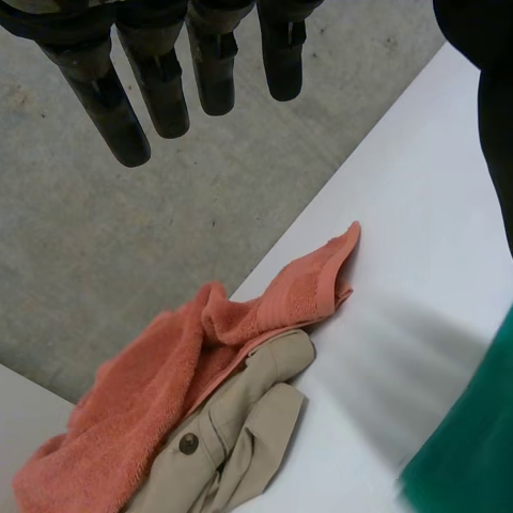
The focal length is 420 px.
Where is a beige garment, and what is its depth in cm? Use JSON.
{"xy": [237, 428], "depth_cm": 32.5}
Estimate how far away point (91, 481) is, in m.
0.342
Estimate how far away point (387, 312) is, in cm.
33.5
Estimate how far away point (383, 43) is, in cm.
69.7
